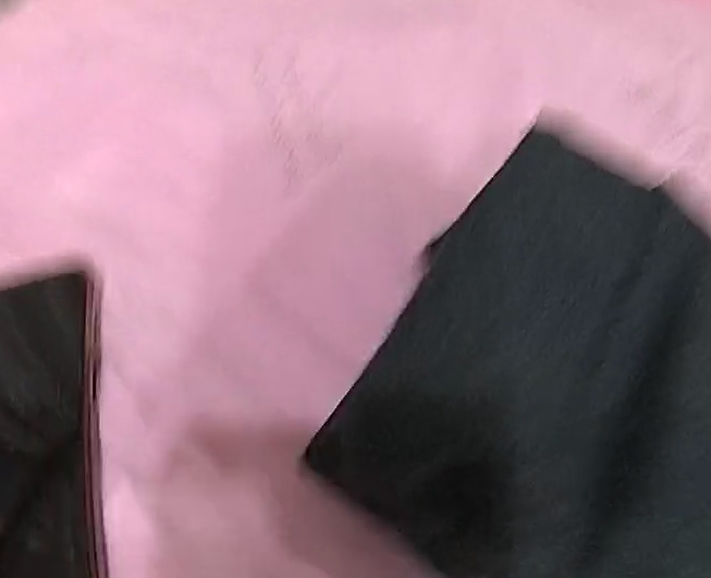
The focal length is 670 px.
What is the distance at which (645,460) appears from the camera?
0.572 ft

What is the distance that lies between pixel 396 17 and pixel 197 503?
0.32 meters

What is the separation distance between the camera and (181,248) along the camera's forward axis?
26.5 centimetres

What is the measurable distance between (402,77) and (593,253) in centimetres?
18.5

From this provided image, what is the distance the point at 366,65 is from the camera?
35.8cm

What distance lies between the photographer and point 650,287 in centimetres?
20.1

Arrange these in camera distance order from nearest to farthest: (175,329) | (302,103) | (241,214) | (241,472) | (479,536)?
(479,536)
(241,472)
(175,329)
(241,214)
(302,103)

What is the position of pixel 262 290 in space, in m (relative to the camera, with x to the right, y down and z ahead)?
(-0.035, 0.000, 0.253)

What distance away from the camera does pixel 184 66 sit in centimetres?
35.4

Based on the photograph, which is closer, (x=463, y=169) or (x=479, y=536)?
(x=479, y=536)

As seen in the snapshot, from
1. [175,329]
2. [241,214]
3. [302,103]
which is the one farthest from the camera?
[302,103]

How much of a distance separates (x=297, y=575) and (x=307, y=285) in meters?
0.11

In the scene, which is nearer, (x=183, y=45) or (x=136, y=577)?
(x=136, y=577)

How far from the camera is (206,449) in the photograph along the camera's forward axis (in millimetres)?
210

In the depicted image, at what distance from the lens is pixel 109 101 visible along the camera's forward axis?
333 mm

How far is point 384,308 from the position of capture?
0.25 metres

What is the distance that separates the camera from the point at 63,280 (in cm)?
25.1

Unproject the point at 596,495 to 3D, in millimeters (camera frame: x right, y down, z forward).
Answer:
(67, 56, 170)

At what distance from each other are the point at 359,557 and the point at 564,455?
68 mm

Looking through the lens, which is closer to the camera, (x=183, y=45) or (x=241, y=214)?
(x=241, y=214)

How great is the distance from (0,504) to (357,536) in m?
0.12

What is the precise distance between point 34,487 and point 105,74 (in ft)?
0.81

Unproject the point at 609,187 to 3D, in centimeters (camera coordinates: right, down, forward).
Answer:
(8.7, -3.8, 22.2)
